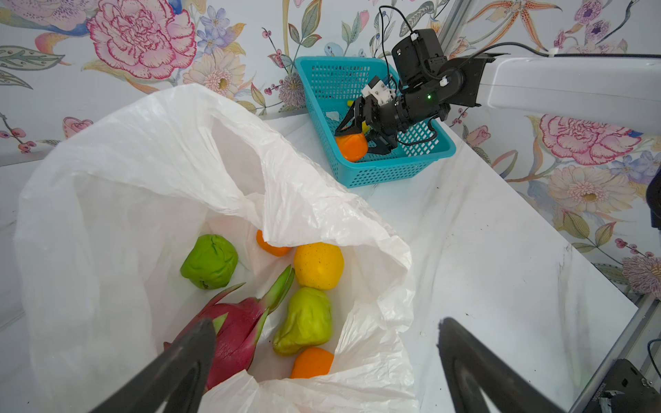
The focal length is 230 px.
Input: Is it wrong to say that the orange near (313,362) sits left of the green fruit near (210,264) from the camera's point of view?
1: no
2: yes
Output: 2: yes
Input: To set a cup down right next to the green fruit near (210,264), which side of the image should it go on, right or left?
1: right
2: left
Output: 2: left
